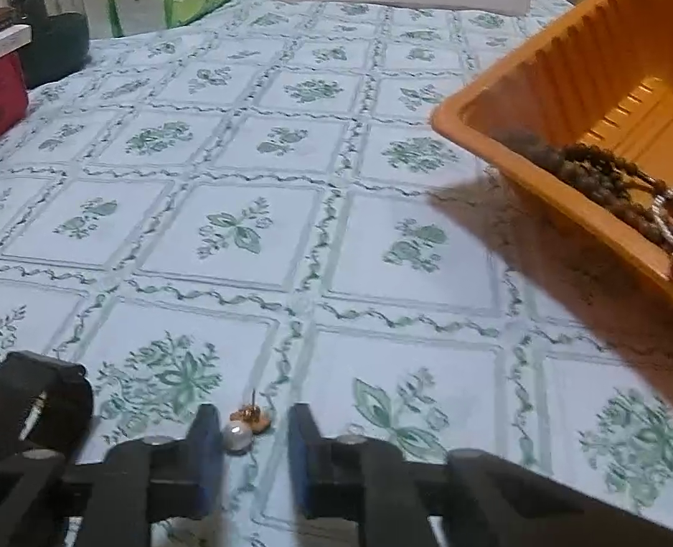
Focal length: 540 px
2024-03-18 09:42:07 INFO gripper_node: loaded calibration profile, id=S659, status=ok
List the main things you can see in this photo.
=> There is a pearl earring, an orange bin with beaded strands in it, a patterned cloth, black gripper jaws, a black object at the lower left, and red and dark objects at the upper left.
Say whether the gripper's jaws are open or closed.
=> The gripper's jaws are open, with a gap between them.
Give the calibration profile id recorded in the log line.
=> S659
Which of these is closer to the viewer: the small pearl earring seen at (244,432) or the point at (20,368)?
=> The point at (20,368).
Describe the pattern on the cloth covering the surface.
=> It has green leafy sprigs inside squares bordered by twisting vines, on a pale background.
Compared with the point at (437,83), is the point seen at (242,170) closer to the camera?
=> Yes.
